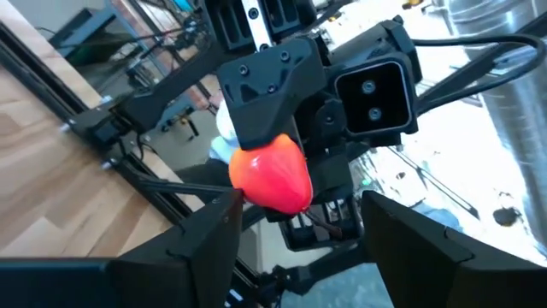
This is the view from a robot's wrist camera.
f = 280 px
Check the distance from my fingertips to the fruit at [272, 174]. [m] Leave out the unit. 0.017
